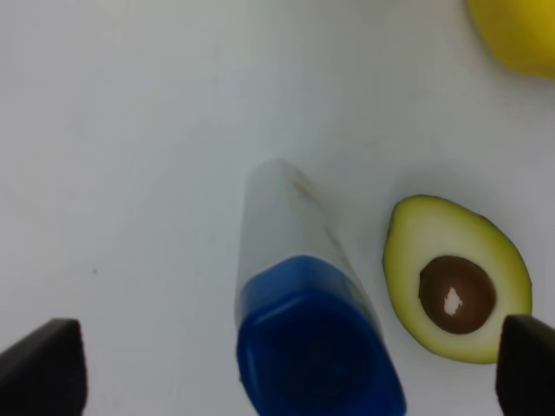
Question: With equal real widths, which would appear narrower in the image: the white blue-capped bottle @ (x=313, y=357) or the avocado?
Answer: the avocado

Question: If the avocado were knocked straight sideways toward the farther of the photo's left and right edges, which edge would it head for, left or right?
Answer: left

Question: A person facing toward the camera: which side of the white blue-capped bottle @ (x=313, y=357) is the avocado on for them, right or left?
Answer: left

Question: A robot ignoring depth compares the image sizes of the white blue-capped bottle @ (x=313, y=357) and the avocado. Would it overestimate or underestimate the true size of the white blue-capped bottle @ (x=313, y=357) relative to the avocado?
Answer: overestimate

